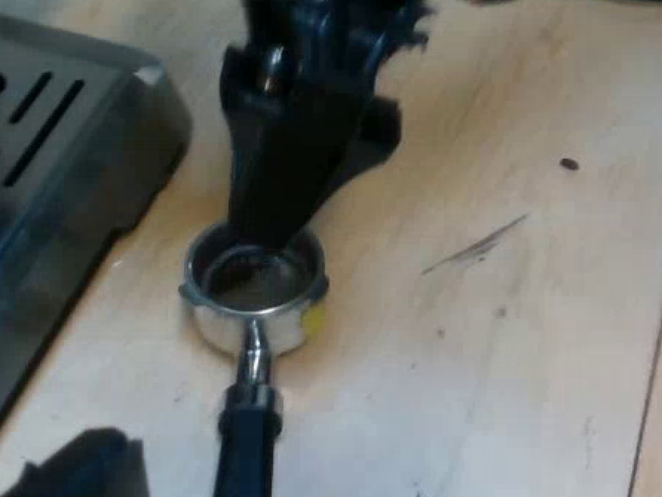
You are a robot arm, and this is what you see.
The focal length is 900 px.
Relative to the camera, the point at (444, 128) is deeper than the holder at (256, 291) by three inches.
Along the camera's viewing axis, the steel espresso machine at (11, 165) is fifteen inches out.
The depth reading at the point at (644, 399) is fifteen inches.
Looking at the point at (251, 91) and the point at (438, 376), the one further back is the point at (438, 376).
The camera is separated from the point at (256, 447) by fourteen inches.
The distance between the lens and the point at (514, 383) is fifteen inches.
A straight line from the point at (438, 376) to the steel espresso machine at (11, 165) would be eight inches long.
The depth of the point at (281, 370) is sixteen inches.
